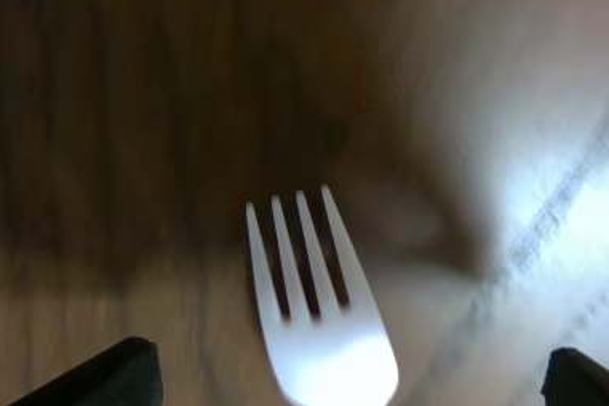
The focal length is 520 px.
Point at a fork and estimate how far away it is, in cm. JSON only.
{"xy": [330, 350], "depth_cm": 11.7}
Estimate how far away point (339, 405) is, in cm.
12.4
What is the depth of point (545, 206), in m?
0.104
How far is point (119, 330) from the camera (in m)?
0.115
